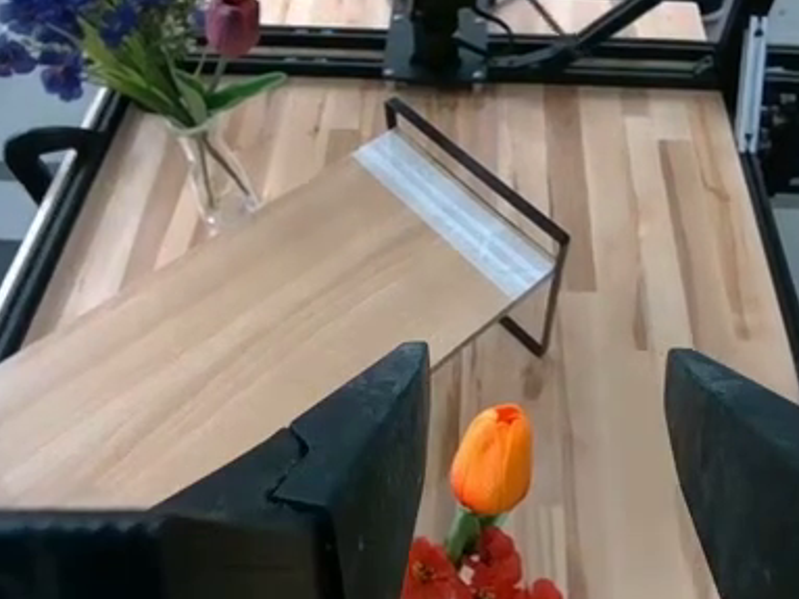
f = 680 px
What's the horizontal offset of the dark red bloom near (234, 9) from the tool tip in this view in cm?
=> 17.8 centimetres left
What's the horizontal offset of the orange bloom near (495, 456) from the tool tip in this view in cm?
=> 1.1 centimetres left
how far ahead along the gripper direction is the orange bloom near (495, 456)
(Unit: cm)
=> 13.1 centimetres
Given the gripper's current pointing direction, how far ahead of the fingertips is the dark red bloom near (234, 9) in cm?
=> 36.1 centimetres
